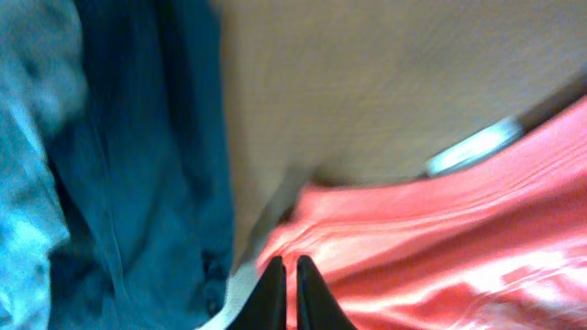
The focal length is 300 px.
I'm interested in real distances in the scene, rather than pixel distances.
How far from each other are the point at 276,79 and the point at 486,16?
11.0 centimetres

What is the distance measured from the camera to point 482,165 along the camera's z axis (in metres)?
0.16

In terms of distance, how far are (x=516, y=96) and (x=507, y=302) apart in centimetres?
11.2

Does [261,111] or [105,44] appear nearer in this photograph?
[105,44]

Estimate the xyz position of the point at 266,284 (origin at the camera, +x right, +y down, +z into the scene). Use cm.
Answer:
(-0.7, 2.9, 7.2)

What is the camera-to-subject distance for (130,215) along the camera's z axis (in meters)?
0.15

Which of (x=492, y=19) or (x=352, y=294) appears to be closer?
(x=492, y=19)

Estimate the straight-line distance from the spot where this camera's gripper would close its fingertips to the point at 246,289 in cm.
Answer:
11.5

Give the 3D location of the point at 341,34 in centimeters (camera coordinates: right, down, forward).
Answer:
(2.5, -7.0, 15.9)

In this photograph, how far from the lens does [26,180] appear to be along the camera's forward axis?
5.44 inches

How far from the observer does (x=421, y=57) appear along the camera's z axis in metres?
0.15

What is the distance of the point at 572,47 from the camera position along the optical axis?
14.2 centimetres

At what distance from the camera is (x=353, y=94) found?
163 mm

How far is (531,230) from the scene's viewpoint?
156mm

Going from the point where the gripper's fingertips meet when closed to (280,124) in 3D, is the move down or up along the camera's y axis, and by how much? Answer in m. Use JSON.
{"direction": "up", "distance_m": 0.058}

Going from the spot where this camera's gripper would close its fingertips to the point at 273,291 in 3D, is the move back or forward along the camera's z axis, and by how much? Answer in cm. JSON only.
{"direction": "back", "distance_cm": 2.6}

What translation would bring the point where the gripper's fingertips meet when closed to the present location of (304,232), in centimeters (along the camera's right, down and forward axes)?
(0.7, 0.7, 8.5)

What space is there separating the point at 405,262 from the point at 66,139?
19.2cm

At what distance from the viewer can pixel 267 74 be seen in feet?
0.55

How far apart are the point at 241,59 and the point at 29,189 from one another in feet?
0.41

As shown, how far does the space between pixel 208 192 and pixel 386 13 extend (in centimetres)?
13.5

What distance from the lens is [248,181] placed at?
0.597 feet

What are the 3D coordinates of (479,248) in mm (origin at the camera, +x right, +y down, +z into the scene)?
(102, 46, 163)

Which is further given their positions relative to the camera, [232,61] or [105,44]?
[232,61]

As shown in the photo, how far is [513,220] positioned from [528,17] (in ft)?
0.34
